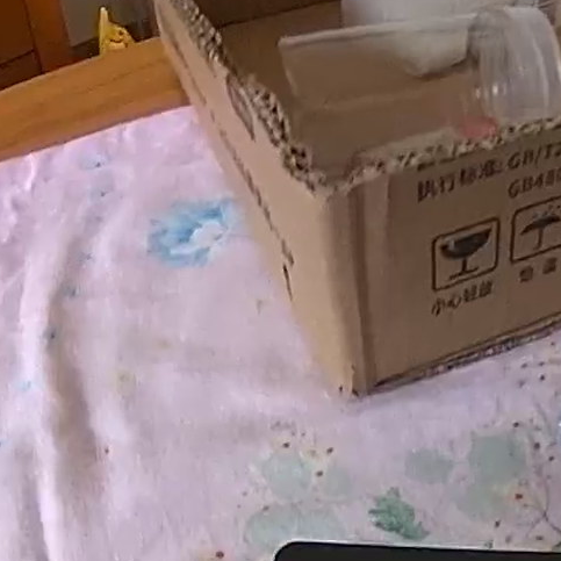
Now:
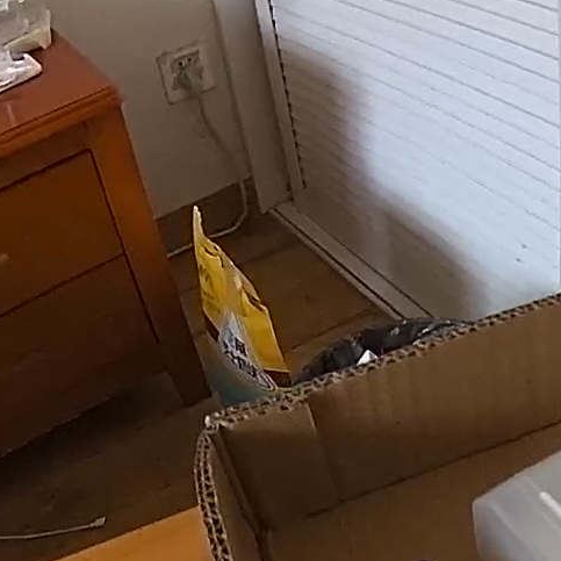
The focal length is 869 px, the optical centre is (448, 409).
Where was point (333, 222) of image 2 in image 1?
hidden
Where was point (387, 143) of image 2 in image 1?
out of view
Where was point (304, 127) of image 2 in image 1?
out of view
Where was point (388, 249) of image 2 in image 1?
hidden
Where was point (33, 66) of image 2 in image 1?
out of view
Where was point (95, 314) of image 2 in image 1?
hidden
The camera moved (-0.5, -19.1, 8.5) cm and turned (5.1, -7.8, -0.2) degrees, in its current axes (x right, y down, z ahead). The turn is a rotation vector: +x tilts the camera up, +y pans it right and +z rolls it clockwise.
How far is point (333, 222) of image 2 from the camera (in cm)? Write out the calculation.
In image 1: hidden, so can't triangulate
Estimated depth ≈ 141.3 cm
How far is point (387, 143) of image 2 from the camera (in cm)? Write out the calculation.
In image 1: out of view, so can't triangulate
Estimated depth ≈ 113.4 cm
